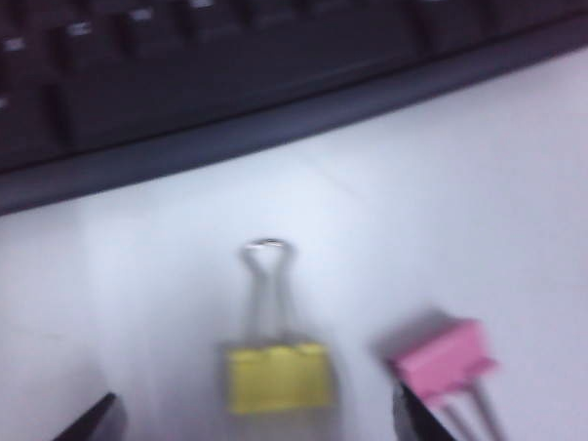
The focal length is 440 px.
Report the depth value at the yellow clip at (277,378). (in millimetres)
about 115 millimetres
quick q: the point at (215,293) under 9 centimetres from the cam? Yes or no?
no
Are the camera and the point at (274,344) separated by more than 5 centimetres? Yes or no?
yes
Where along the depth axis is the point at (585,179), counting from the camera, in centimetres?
about 14.1 centimetres
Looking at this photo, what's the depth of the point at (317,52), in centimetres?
about 12.7 centimetres
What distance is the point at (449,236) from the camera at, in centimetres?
about 13.3 centimetres
